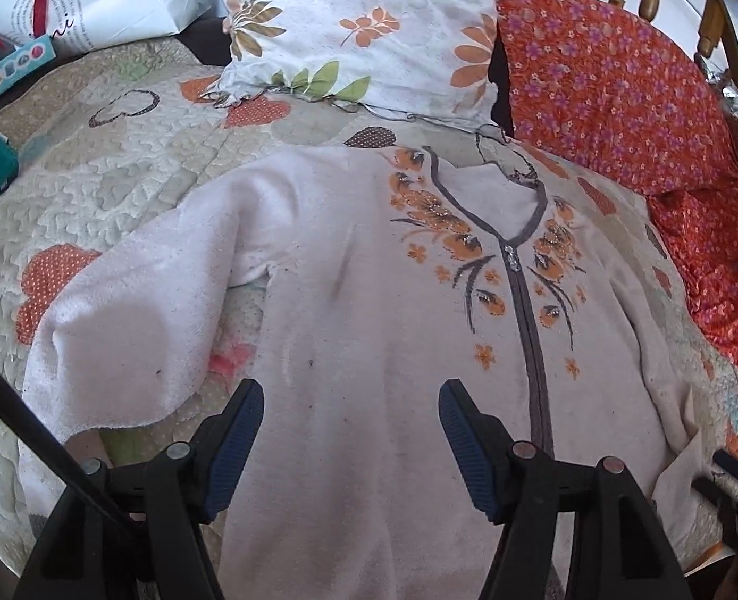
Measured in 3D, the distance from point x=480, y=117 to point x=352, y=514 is 21.1 inches.
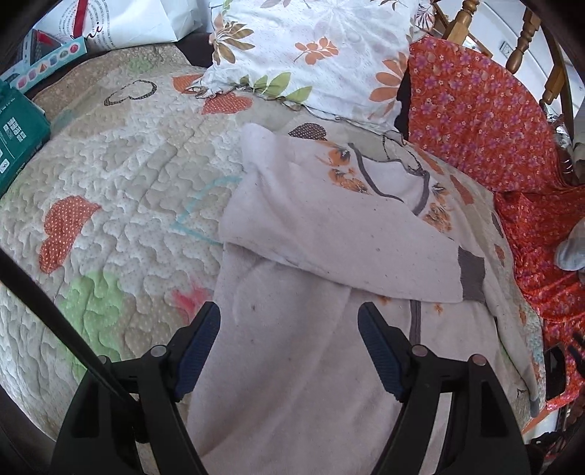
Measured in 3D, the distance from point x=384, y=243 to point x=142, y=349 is 10.0 inches.
